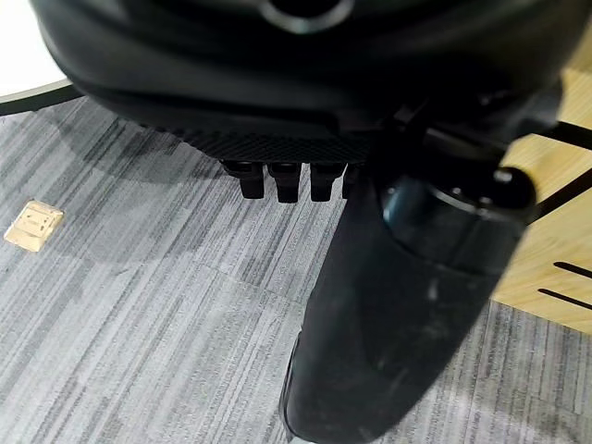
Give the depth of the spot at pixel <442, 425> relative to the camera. 21 in.
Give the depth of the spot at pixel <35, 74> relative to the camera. 15 in.
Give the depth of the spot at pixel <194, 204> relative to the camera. 28 in.
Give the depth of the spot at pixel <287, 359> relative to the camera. 23 in.
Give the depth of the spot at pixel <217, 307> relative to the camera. 24 in.
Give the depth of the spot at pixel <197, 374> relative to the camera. 22 in.
